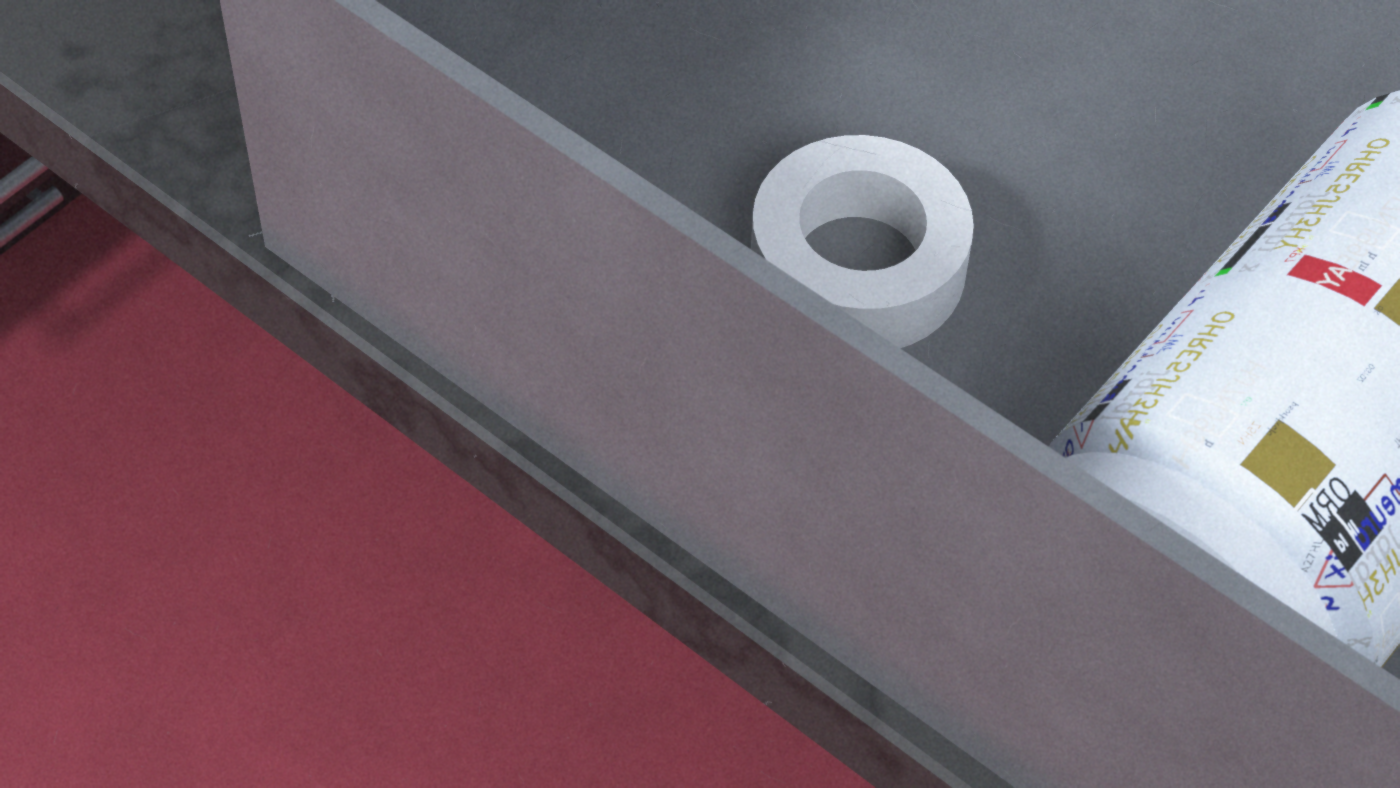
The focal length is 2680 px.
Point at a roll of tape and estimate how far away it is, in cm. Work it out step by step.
Position in the image: (881, 195)
Opposite edges: (779, 162), (963, 284)
Size in the image = √((963 - 779)² + (284 - 162)²) = 221 px
Physical size ≈ 5.7 cm
Distance = focal length · physical size / size in the image = 2680 · 5.7 / 221 = 69.1 cm
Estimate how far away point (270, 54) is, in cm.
61.3
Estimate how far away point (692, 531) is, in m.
0.630
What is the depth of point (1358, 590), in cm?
55.2
